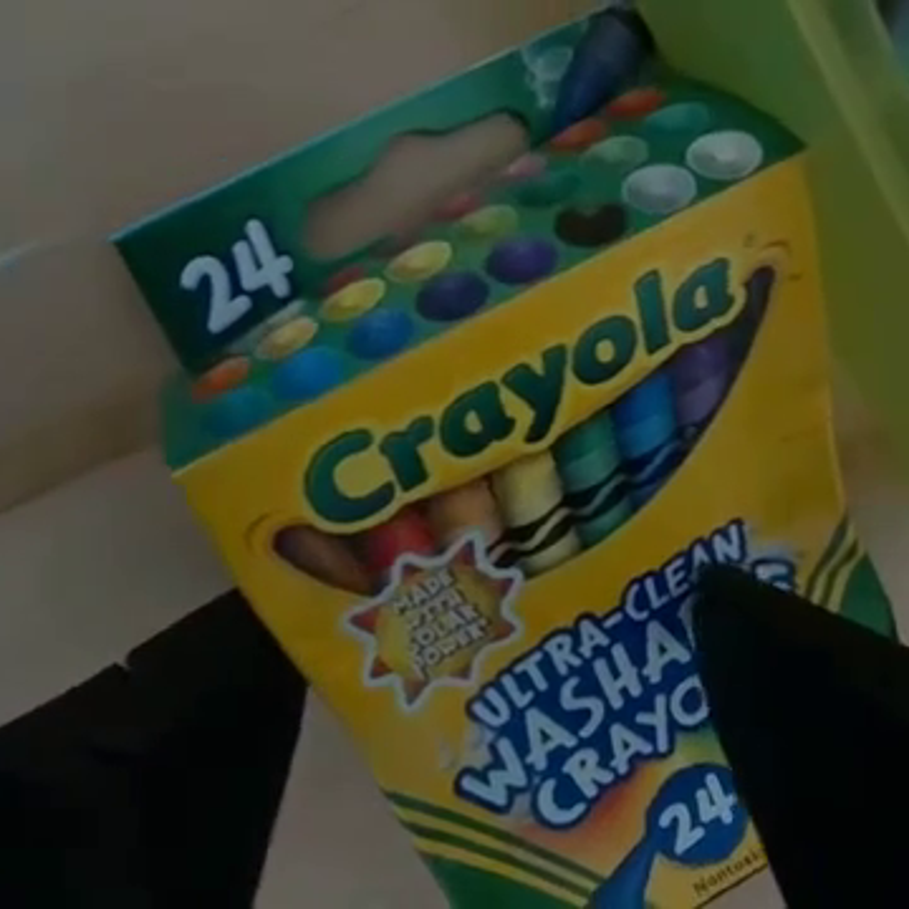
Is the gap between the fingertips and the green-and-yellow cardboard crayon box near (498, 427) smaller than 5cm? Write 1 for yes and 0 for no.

1

